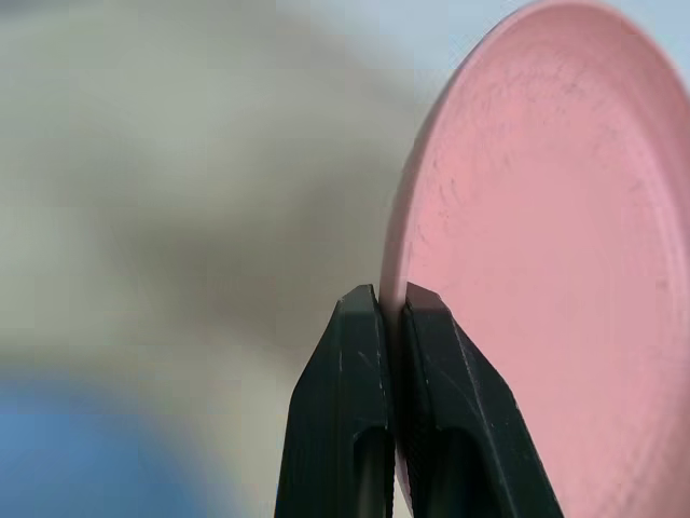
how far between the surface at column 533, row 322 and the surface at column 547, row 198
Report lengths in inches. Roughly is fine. 2 in.
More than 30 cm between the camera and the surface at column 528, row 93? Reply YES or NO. NO.
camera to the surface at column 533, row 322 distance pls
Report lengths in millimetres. 143 mm.
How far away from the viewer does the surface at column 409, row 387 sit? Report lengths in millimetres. 73 mm.
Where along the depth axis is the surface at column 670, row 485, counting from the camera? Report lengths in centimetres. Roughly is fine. 17 cm.
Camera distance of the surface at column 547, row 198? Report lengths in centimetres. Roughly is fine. 15 cm.
